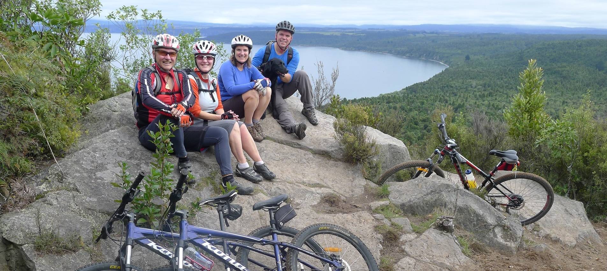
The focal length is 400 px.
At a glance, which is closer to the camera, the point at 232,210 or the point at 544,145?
the point at 232,210

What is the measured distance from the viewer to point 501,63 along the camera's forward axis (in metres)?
63.9

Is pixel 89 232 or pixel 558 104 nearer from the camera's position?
pixel 89 232

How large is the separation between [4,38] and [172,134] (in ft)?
7.29

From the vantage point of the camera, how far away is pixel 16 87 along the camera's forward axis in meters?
3.60

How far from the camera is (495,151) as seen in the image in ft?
18.9

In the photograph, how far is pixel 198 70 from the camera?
4828 mm

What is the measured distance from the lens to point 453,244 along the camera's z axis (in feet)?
14.7

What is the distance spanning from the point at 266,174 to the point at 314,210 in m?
0.76

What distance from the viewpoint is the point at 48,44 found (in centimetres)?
442

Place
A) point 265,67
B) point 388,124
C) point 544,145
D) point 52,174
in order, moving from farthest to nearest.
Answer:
point 388,124, point 544,145, point 265,67, point 52,174

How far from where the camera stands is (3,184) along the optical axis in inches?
128

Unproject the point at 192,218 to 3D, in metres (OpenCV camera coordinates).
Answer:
(-1.04, 0.78, 3.78)

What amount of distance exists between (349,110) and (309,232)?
3847 millimetres

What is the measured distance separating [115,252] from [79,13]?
3822 millimetres

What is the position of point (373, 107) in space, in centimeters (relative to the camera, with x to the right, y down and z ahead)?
(198, -80, 1130)

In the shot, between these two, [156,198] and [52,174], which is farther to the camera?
[52,174]

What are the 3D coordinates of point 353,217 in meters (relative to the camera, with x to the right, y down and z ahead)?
(0.59, 0.96, 4.74)

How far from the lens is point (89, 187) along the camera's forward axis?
3.64 meters

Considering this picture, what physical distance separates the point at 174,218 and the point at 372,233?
2224 millimetres

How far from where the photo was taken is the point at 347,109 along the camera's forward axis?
6.69m

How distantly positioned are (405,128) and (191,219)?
13286 millimetres

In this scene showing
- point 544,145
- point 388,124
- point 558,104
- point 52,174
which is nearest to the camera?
point 52,174
